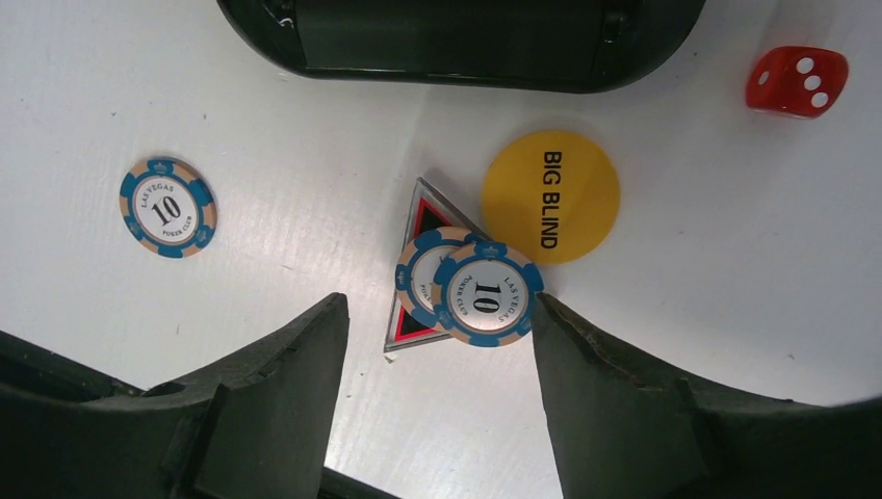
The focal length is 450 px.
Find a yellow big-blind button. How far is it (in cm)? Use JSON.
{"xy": [551, 195], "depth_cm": 15.6}
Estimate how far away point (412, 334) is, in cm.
17.9
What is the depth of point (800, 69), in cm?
12.3
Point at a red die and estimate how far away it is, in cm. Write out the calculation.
Location: (797, 81)
Edge pixels: (791, 114), (802, 47)
Apparent span = sqrt((802 - 791)^2 + (114 - 47)^2) = 68 px
Actual span ≈ 1.8 cm
Distance from the camera = focal length * actual span / apparent span = 450 * 1.8 / 68 = 11.9 cm
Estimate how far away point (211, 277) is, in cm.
18.7
